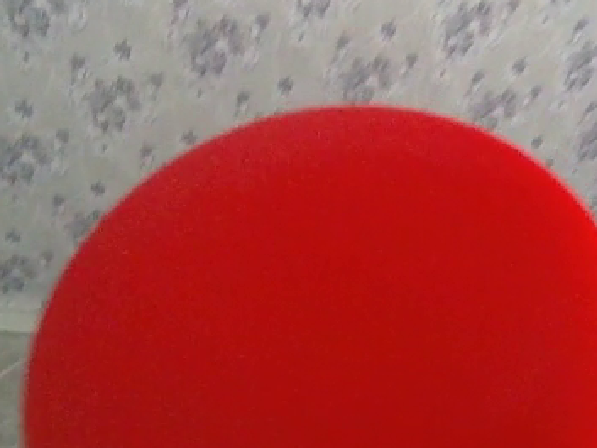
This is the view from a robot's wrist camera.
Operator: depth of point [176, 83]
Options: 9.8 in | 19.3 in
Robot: 19.3 in
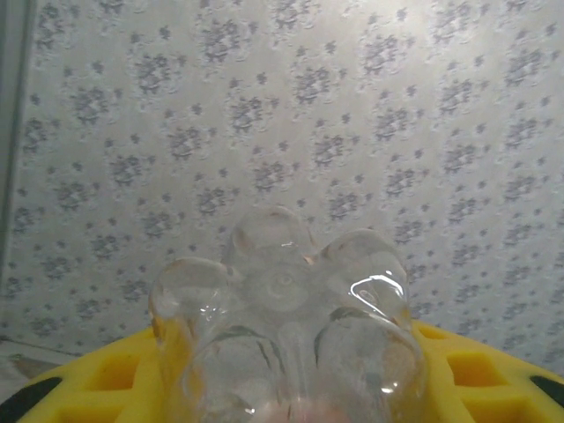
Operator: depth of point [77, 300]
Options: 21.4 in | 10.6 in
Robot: 21.4 in
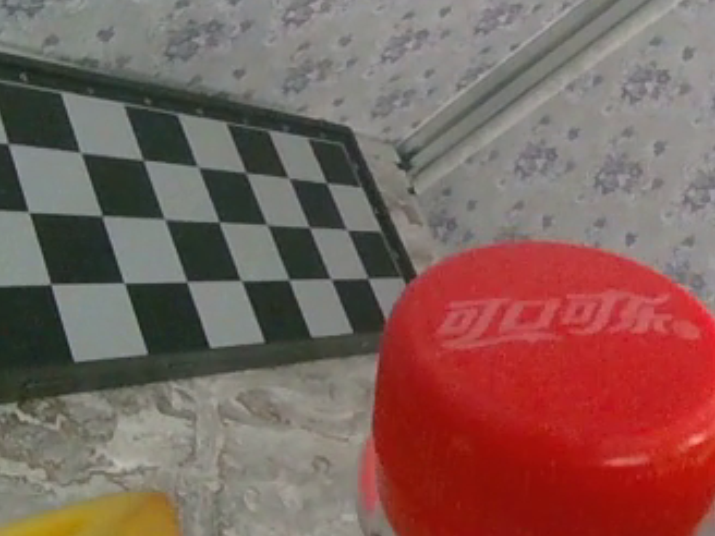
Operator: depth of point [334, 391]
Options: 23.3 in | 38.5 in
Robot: 23.3 in
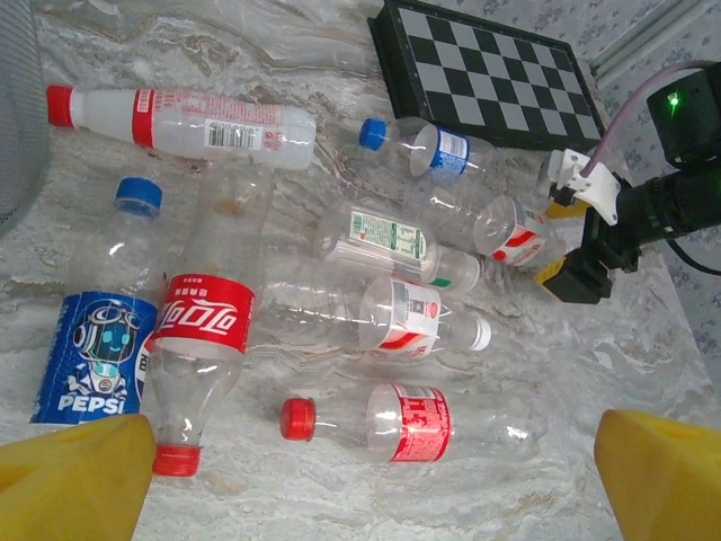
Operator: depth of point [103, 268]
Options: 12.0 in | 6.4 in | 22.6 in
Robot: 12.0 in
